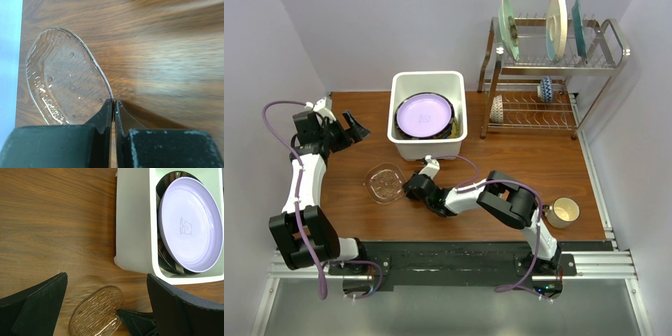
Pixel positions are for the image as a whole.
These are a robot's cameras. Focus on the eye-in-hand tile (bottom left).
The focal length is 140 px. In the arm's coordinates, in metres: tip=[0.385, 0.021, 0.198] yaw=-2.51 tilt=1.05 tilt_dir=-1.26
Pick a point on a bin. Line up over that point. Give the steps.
Bin: at (134, 220)
Where the gripper would land: (69, 272)
Error right in the image ≈ 0.098 m
Error up in the image ≈ 0.104 m
Image right, in the arm's axes = (cos(yaw), sin(yaw)) = (cos(-2.51), sin(-2.51)) = (-0.807, -0.590)
Image up, in the arm's axes = (-sin(yaw), cos(yaw)) = (0.590, -0.807)
Move = error right × image right + error up × image up = 0.098 × (-0.807, -0.590) + 0.104 × (0.590, -0.807) = (-0.018, -0.142) m
New position = tip + move = (0.385, 0.021) + (-0.018, -0.142) = (0.367, -0.121) m
Length of the move = √((-0.018)² + (-0.142)²) = 0.143 m
Lined up before moving (within 0.02 m)? 0.143 ≥ 0.02, so no
